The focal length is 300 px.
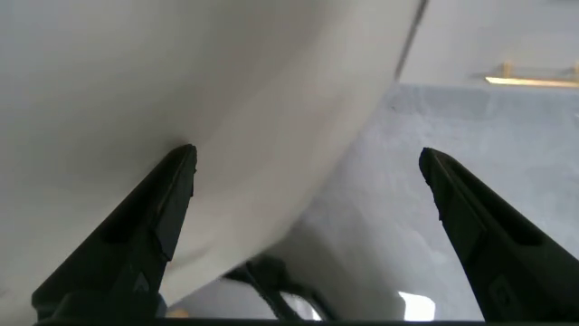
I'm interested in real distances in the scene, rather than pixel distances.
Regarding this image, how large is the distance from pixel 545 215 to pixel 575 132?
7.68 inches

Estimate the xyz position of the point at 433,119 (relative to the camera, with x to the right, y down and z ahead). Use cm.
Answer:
(34.6, -10.3, 69.9)

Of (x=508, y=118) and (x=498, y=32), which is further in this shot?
(x=508, y=118)

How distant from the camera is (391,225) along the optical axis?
2.238 ft

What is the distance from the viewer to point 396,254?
672mm

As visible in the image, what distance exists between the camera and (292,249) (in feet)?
2.38

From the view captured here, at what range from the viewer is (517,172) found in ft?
2.12

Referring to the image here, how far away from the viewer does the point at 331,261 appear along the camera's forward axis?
70.3 centimetres

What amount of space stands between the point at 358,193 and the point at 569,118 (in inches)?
19.22

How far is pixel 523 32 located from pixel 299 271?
0.62m

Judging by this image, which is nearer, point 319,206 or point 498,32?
point 498,32

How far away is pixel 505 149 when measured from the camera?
0.66 meters

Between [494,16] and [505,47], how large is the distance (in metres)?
0.09

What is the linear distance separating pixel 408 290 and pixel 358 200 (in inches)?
8.87

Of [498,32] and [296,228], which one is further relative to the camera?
[296,228]

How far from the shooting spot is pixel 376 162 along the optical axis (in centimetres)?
70.8

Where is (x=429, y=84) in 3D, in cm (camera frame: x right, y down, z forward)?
(29.4, -16.2, 61.2)

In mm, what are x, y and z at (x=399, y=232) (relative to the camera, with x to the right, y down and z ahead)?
(255, 160, 676)

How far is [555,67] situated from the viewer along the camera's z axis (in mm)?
493

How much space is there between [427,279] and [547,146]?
1.300 feet

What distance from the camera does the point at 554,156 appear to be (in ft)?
2.10
